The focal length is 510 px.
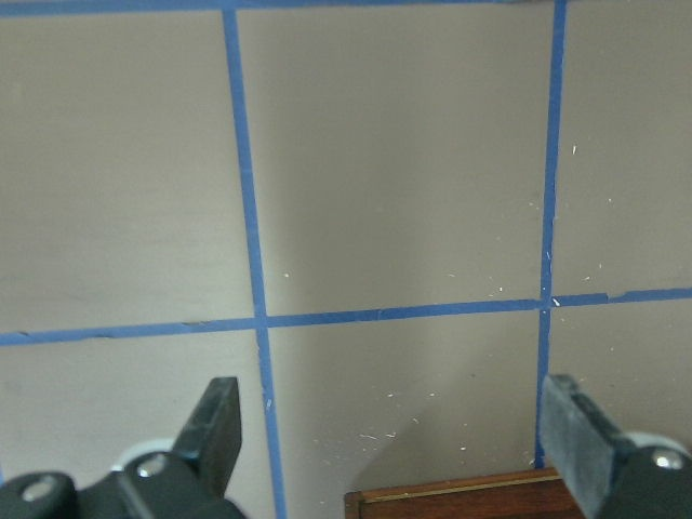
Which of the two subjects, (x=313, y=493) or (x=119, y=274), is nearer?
(x=119, y=274)

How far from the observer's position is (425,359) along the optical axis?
0.43 metres

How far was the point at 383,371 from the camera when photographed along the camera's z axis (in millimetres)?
428

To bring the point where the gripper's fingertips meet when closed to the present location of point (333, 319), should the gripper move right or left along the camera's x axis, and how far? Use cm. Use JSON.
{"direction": "left", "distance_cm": 2.9}

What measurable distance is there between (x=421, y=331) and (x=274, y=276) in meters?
0.13

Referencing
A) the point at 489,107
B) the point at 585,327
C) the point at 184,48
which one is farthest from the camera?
the point at 585,327

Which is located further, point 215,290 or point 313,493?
point 313,493

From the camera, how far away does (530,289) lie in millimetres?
419

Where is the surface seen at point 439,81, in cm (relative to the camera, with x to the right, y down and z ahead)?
(6.3, -13.2, 37.7)

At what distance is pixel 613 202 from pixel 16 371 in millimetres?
501

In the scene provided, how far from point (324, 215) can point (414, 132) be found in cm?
9.4

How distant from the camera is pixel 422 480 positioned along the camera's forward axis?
1.494ft

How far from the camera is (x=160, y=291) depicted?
15.77 inches

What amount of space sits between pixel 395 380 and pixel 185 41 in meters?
0.31

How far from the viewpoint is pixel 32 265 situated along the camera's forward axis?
1.278 feet

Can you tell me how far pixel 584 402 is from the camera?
0.12 metres

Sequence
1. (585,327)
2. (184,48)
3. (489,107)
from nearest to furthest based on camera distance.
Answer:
1. (184,48)
2. (489,107)
3. (585,327)

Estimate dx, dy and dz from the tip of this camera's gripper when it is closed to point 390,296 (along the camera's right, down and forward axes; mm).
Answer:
(18, -7, 254)

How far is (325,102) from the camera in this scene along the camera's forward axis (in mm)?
376

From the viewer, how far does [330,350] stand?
16.57 inches

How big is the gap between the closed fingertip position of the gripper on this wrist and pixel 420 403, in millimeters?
295

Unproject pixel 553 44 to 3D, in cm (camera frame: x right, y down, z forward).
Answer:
(14.8, -15.9, 37.6)

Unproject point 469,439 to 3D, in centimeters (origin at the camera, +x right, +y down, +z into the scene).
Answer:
(10.2, 16.1, 44.9)

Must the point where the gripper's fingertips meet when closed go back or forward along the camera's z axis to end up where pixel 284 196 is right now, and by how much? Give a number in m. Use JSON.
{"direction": "forward", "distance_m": 0.231}

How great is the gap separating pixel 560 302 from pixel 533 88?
17.5 cm

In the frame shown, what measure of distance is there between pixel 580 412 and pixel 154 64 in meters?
0.36

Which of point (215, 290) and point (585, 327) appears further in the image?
point (585, 327)
